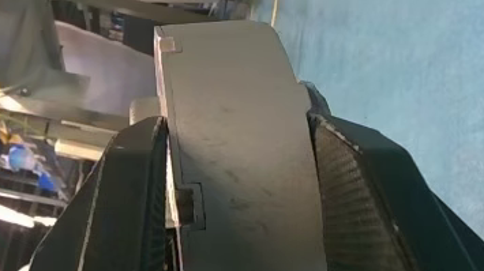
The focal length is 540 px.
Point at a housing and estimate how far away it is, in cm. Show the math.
Pixel: (239, 183)
Edge pixels: (174, 220), (320, 204)
Size in pixels = sqrt((320 - 174)^2 + (220 - 204)^2) = 147 px
True size ≈ 2.4 cm
Distance from the camera = focal length * true size / size in pixels = 540 * 2.4 / 147 = 8.8 cm
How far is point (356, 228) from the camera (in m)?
0.075
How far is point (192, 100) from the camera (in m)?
0.100
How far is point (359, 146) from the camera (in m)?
0.079
